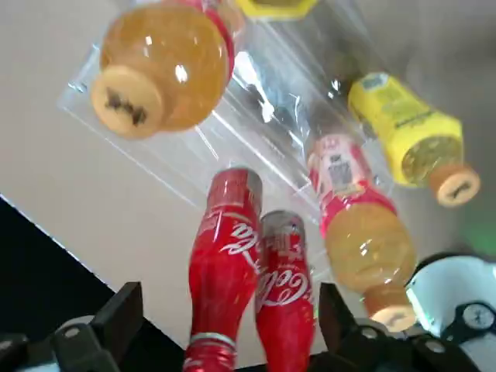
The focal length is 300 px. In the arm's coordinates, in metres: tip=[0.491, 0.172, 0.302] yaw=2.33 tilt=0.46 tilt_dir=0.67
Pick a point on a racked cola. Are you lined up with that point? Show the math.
Racked cola: at (225, 271)
Going straight down, the gripper lands at: (256, 102)
Error right in the image: about -0.009 m
Error up in the image: about -0.026 m
Image right, in the arm's axes = (cos(yaw), sin(yaw)) = (cos(2.33), sin(2.33)) = (-0.688, 0.725)
Image up, in the arm's axes = (-sin(yaw), cos(yaw)) = (-0.725, -0.688)
Move = error right * image right + error up * image up = -0.009 * (-0.688, 0.725) + (-0.026) * (-0.725, -0.688) = (0.025, 0.011) m
Goal = tip + move = (0.491, 0.172) + (0.025, 0.011) = (0.516, 0.183) m
Length of the move = sqrt(0.025^2 + 0.011^2) = 0.027 m
Lined up (within 0.02 m)? 0.027 >= 0.02, so no
